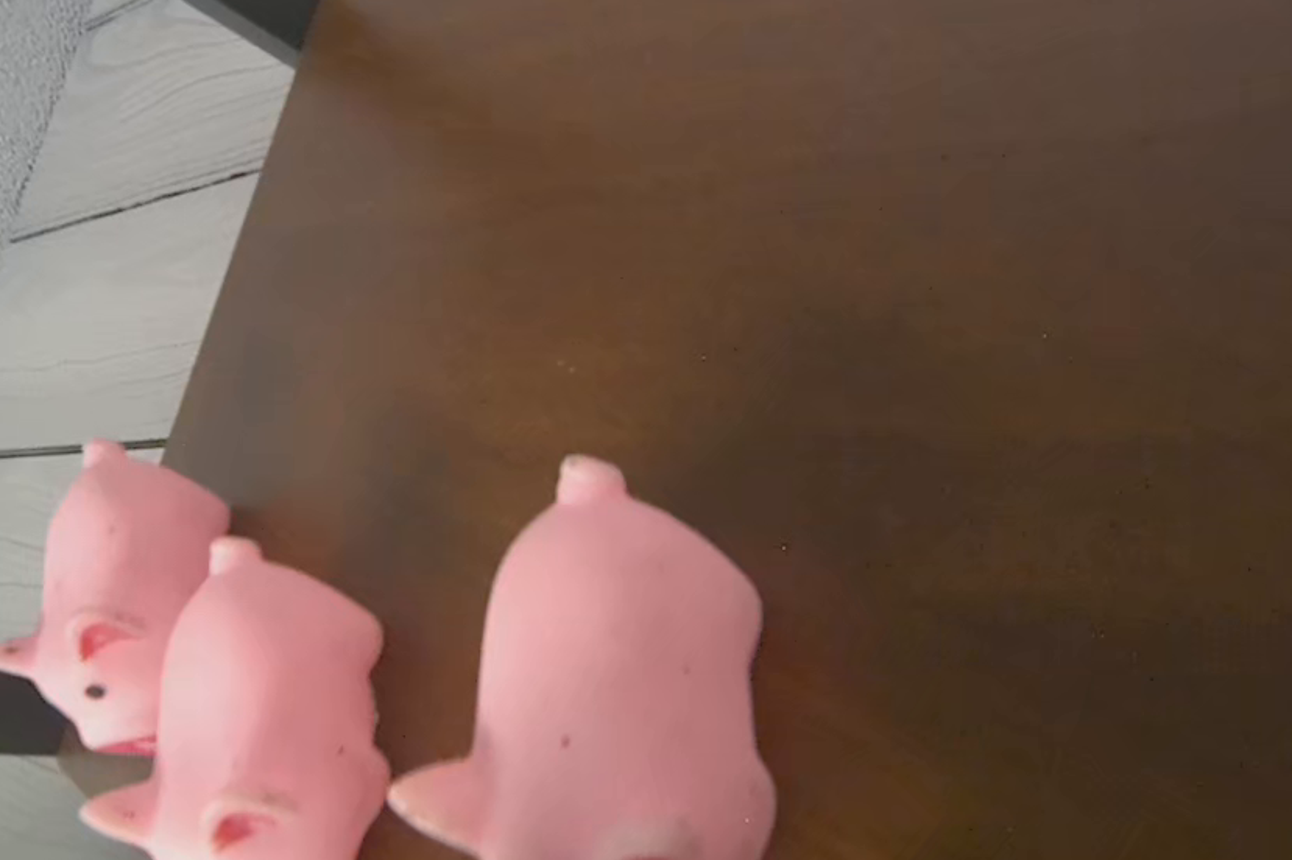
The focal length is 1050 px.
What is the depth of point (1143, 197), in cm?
10.9
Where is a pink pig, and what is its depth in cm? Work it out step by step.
Pixel: (608, 798)
Edges: (479, 673), (773, 816)
Span in pixels = sqrt((773 - 479)**2 + (816 - 673)**2) = 327 px
Physical span ~ 3.3 cm
Distance = focal length * physical span / span in pixels = 1050 * 3.3 / 327 = 10.6 cm
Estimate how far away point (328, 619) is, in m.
0.149
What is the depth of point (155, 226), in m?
0.648
